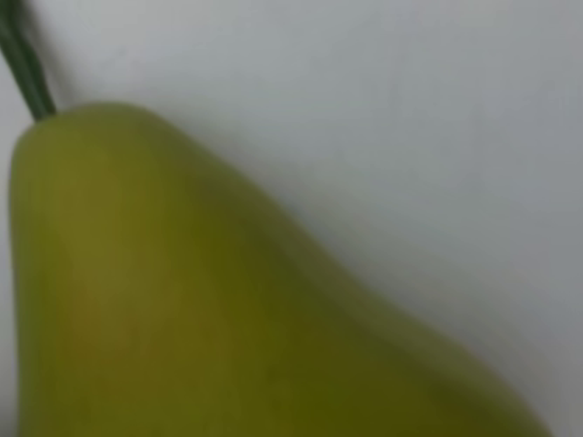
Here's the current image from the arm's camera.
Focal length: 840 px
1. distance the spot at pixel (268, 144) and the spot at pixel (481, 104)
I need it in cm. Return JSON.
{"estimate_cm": 3.4}
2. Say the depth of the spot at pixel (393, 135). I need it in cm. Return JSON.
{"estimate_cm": 13.2}
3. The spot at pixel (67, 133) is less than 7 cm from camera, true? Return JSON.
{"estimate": false}
